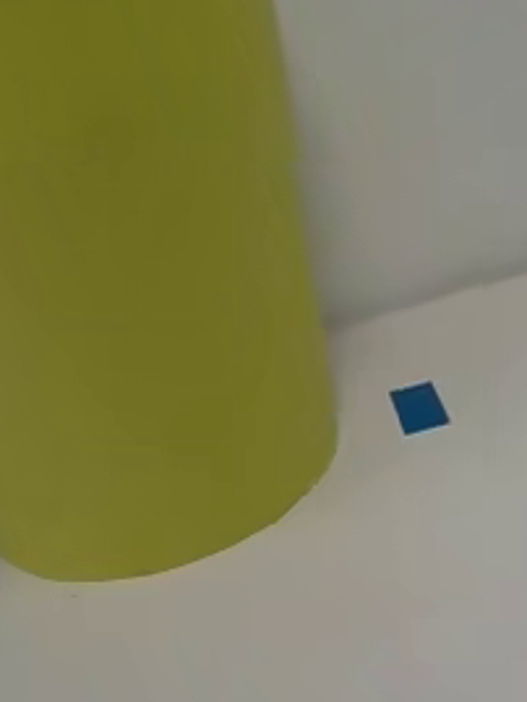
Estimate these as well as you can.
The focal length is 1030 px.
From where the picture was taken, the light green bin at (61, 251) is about 0.31 m away.
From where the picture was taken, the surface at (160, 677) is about 0.32 m away.
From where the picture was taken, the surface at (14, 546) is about 0.39 m away.
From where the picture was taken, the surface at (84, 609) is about 0.36 m away.
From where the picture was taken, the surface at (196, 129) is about 0.32 m away.
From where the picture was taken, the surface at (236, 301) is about 0.35 m away.
